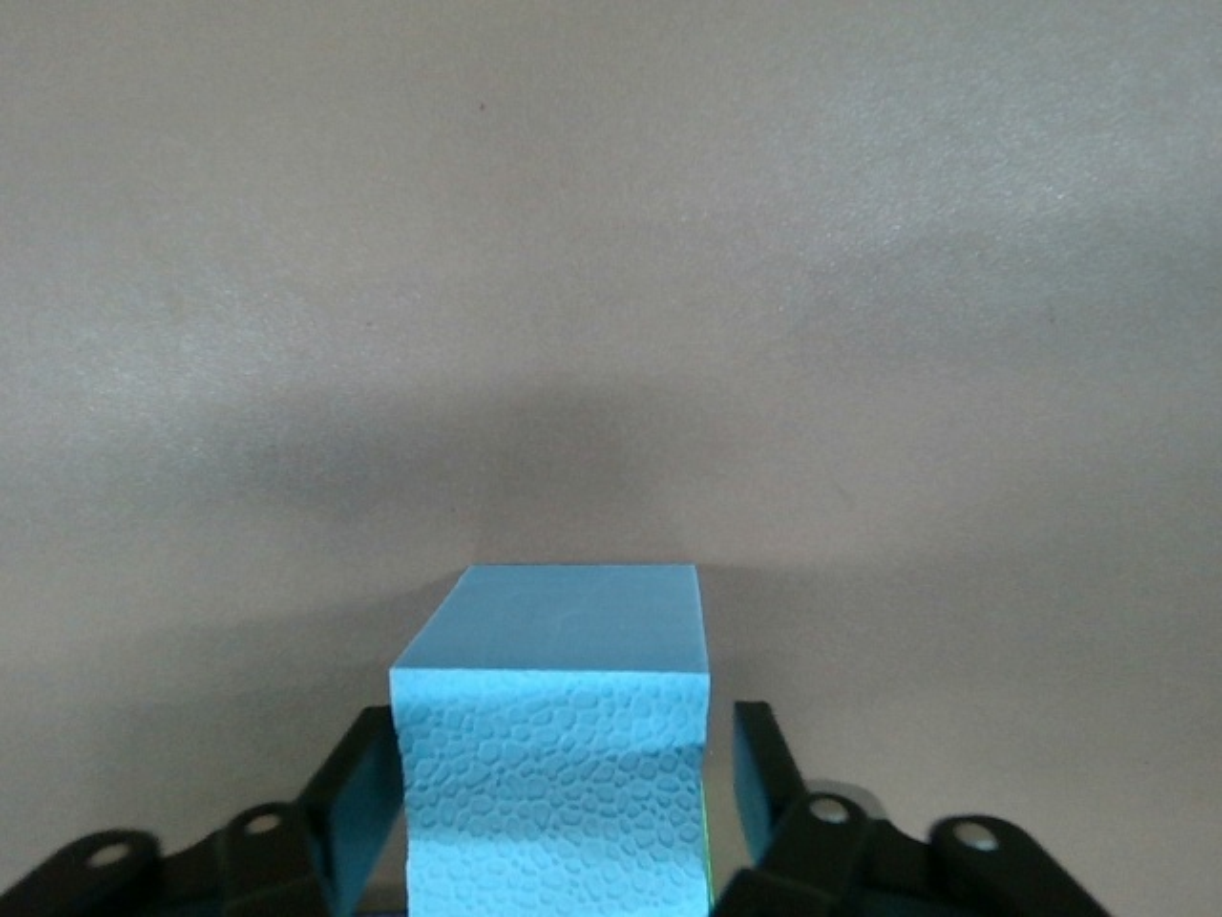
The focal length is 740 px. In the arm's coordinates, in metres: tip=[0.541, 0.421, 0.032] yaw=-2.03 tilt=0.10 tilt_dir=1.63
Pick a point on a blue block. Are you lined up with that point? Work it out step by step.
Blue block: at (548, 696)
Spot straight below the gripper: (566, 730)
Gap right in the picture ≈ 0.001 m
Gap up in the picture ≈ 0.023 m
Picture right, in the arm's axes = (cos(yaw), sin(yaw)) = (cos(-2.03), sin(-2.03)) = (-0.443, -0.896)
Picture up, in the arm's axes = (-sin(yaw), cos(yaw)) = (0.896, -0.443)
Move = gap right × picture right + gap up × picture up = 0.001 × (-0.443, -0.896) + 0.023 × (0.896, -0.443) = (0.020, -0.011) m
Target = tip + move = (0.541, 0.421) + (0.020, -0.011) = (0.561, 0.410) m
Length of the move = √(0.020² + (-0.011)²) = 0.023 m
Lined up (within 0.02 m)? 0.023 ≥ 0.02, so no
